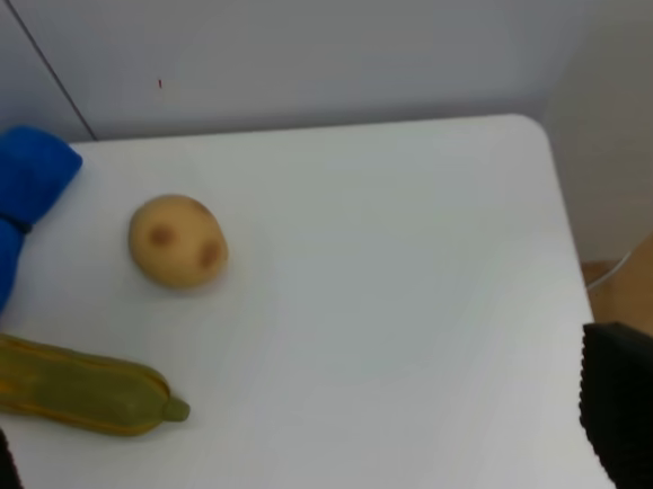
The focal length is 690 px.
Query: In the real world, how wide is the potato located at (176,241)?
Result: About 0.071 metres.
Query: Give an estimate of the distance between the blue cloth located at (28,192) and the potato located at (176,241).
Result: About 0.130 metres.
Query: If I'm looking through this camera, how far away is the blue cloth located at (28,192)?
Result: About 0.545 metres.
